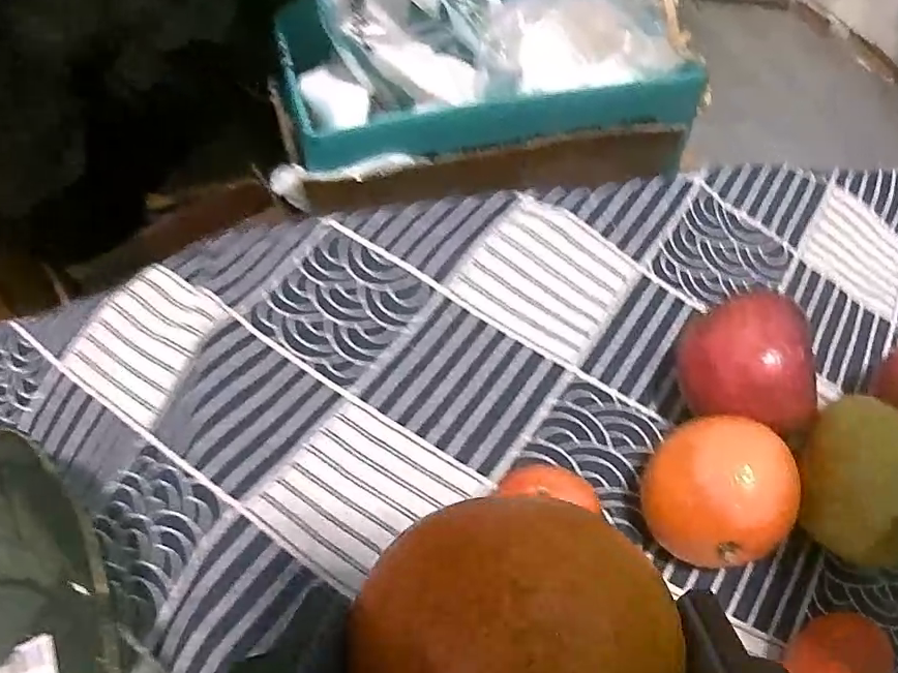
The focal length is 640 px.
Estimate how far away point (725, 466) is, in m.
0.222
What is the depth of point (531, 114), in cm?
45.1
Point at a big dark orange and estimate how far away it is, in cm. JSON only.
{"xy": [515, 666], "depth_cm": 9.0}
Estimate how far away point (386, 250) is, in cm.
31.1
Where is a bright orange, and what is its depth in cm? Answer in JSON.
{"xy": [720, 489], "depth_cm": 22.1}
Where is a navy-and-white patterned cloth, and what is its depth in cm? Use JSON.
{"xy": [406, 313], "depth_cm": 30.5}
